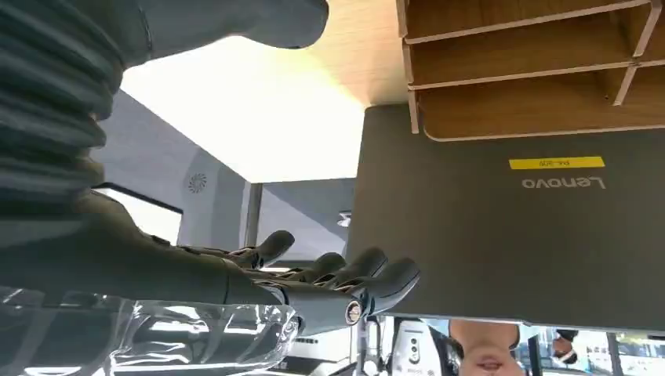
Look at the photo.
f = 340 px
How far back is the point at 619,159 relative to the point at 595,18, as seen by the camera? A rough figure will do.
I'd say 119 millimetres.
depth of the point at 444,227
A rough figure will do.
Close to 280 millimetres.
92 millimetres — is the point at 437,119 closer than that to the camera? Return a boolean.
false
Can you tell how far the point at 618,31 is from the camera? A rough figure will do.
It's 161 millimetres away.
